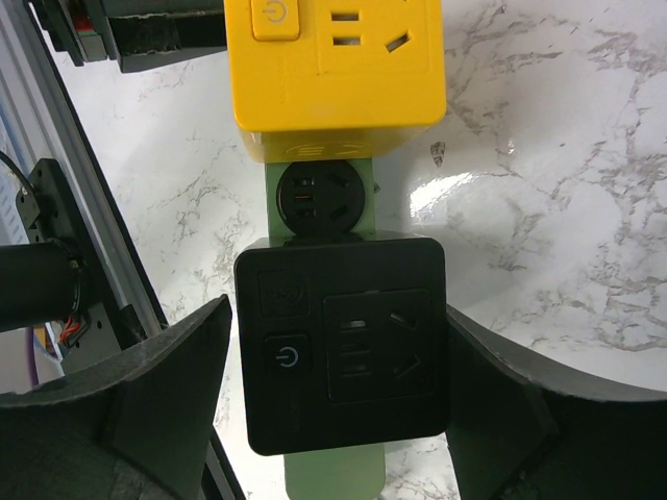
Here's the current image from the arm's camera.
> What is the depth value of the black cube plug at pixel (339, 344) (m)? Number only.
0.115
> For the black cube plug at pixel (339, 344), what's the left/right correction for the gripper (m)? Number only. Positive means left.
-0.004
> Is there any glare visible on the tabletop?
Yes, there is a bright reflection on the shiny surface to the right of the round black socket.
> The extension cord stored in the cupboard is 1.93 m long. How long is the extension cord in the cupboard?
1.93 m
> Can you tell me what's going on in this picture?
A gripper's dark jaws are around a black cube-shaped power socket, with a yellow one and a green strip with a round socket nearby on a marbled surface.
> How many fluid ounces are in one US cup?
8 fluid ounces
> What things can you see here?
Black and yellow socket cubes, a green strip with a round socket, dark gripper jaws, a marbled surface
